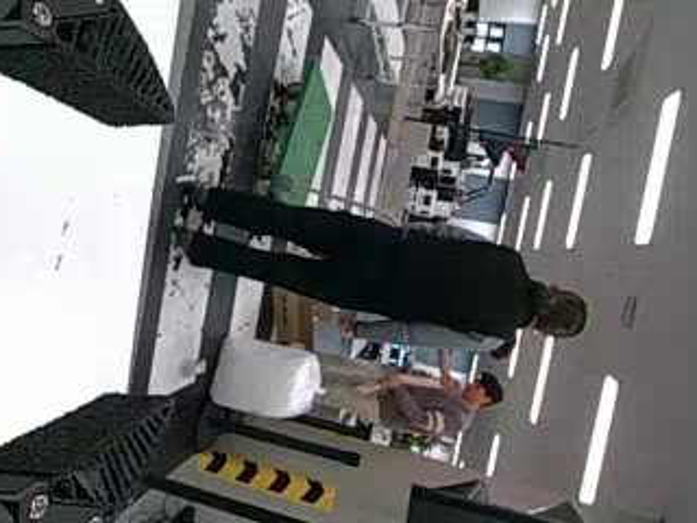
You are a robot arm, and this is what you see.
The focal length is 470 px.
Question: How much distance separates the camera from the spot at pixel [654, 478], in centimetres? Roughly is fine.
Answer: 305

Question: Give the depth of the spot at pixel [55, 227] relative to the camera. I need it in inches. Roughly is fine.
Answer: 19

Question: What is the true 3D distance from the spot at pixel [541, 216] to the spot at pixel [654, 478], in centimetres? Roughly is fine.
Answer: 595

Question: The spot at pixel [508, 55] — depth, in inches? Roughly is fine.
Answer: 431

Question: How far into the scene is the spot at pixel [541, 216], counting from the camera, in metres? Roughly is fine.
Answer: 8.39

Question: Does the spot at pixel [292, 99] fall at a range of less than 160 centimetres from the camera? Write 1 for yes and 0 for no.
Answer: 0

